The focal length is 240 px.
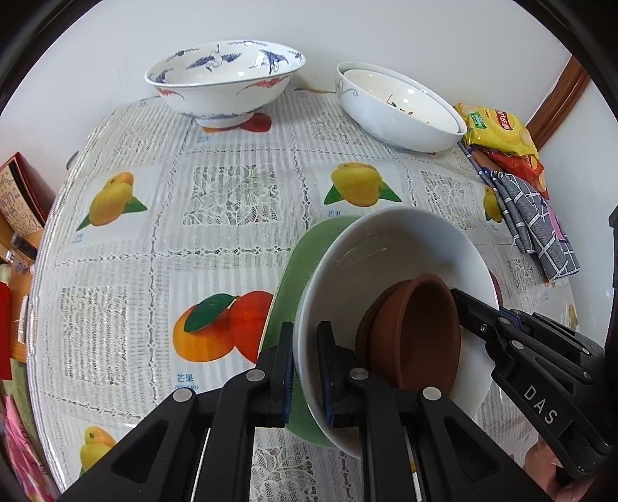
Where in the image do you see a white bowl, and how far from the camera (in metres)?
(386, 247), 0.126 metres

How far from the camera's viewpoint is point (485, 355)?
103 millimetres

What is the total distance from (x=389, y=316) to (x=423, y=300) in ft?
0.127

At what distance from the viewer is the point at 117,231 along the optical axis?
0.157 meters

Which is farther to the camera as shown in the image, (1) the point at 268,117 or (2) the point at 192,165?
(1) the point at 268,117

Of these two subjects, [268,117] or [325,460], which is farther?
[268,117]

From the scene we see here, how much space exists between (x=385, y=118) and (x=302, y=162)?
0.346 feet

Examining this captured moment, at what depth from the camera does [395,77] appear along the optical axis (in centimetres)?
27.3

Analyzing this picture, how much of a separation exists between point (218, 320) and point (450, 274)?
0.153 metres

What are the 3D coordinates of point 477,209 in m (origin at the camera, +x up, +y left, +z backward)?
(0.081, -0.237, -0.258)

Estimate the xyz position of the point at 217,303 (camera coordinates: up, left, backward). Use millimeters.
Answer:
(-24, 60, -154)

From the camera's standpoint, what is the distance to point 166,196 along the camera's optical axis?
178mm

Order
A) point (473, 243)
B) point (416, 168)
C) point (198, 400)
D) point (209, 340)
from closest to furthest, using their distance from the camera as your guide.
point (198, 400), point (209, 340), point (473, 243), point (416, 168)

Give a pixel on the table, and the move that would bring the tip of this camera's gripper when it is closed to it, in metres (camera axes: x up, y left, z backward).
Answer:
(228, 201), offset (0.091, 0.064, -0.056)

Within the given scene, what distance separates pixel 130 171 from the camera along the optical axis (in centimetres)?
18.2

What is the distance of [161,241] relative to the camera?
0.532 feet

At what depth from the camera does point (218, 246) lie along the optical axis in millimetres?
169

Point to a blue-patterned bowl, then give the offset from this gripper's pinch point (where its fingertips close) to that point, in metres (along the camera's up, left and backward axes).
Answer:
[224, 77], offset (0.294, 0.110, -0.101)

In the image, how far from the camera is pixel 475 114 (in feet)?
0.916

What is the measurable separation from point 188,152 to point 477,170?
0.430 m

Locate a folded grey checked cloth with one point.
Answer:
(537,220)

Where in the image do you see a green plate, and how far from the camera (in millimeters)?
(297,278), 127 millimeters
